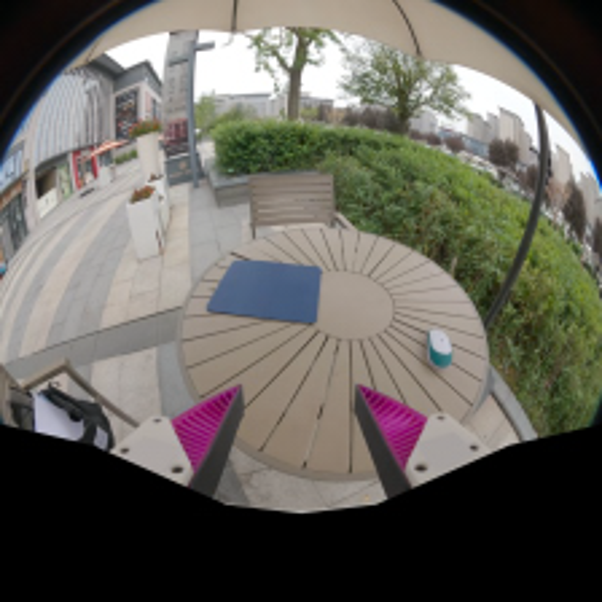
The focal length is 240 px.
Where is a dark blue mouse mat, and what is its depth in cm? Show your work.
Location: (267, 291)
Endpoints: (218, 284), (317, 295)
Size in pixels = sqrt((317 - 218)**2 + (295 - 284)**2) = 100 px
True size ~ 25.5 cm
Depth = focal length * true size / size in pixels = 240 * 25.5 / 100 = 61.2 cm
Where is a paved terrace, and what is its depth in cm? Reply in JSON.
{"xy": [108, 270], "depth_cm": 184.8}
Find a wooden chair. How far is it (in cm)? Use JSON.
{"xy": [294, 200], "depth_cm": 120.7}
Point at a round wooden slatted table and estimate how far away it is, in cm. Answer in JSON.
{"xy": [337, 350], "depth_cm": 46.4}
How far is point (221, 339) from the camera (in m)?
0.463
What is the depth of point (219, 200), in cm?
287.1
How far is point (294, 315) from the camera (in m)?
0.516
